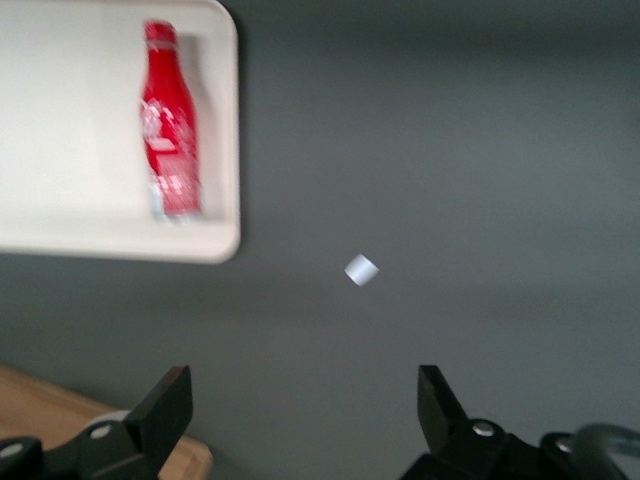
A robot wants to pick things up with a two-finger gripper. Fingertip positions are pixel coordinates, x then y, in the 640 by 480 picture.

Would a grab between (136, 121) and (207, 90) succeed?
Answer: Yes

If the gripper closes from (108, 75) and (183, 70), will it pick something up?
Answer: No

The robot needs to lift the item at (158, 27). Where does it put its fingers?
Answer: [[132, 122], [219, 125]]

